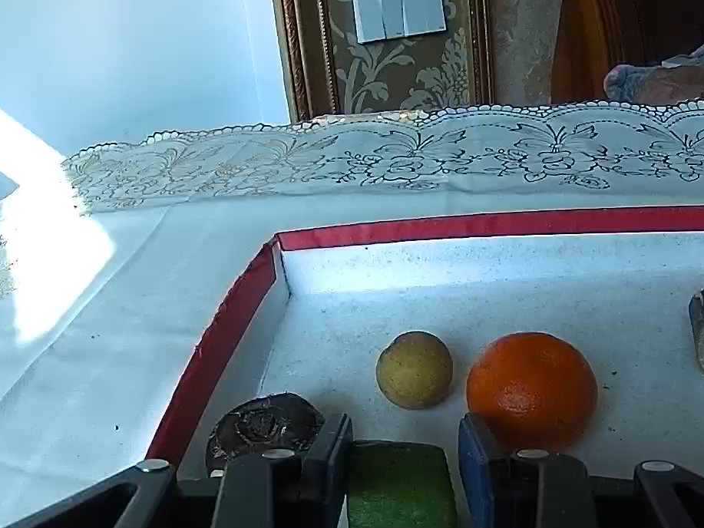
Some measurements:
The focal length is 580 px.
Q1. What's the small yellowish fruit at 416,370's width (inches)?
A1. 1.1

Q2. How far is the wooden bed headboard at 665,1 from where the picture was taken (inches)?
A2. 46.8

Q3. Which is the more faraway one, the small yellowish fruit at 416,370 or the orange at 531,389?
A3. small yellowish fruit

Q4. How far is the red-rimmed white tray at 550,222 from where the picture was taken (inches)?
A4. 10.7

